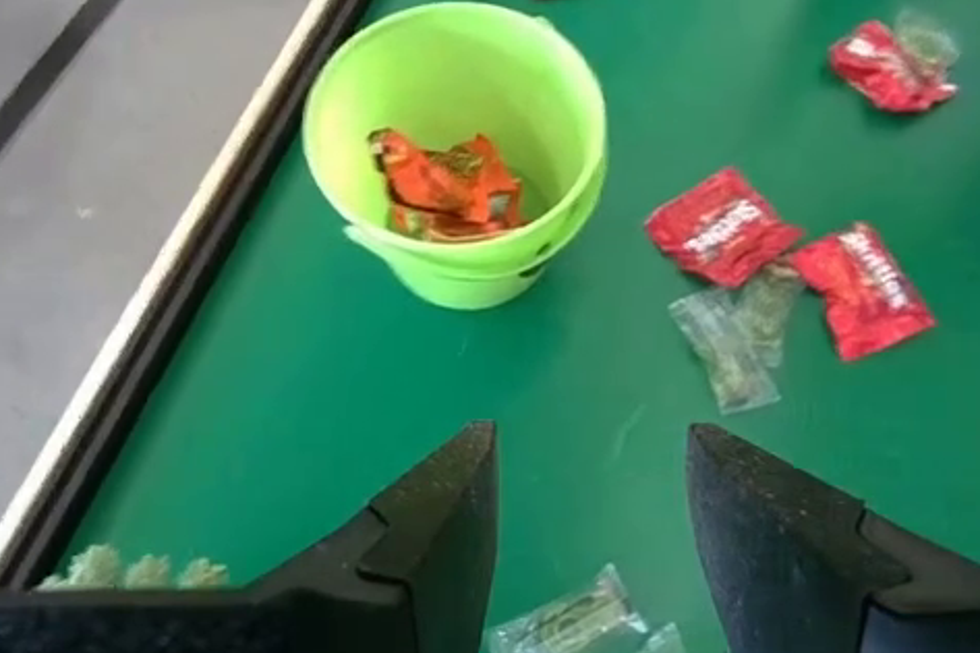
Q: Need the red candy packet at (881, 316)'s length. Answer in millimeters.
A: Around 79 mm, longest side.
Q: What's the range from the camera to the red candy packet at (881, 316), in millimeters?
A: I'd estimate 418 mm.
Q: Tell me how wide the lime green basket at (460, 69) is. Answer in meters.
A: Around 0.153 m across.
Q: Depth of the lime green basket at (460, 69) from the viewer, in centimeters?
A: Around 38.5 cm.
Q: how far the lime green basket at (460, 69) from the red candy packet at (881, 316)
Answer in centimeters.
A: Looks like 29.7 cm.
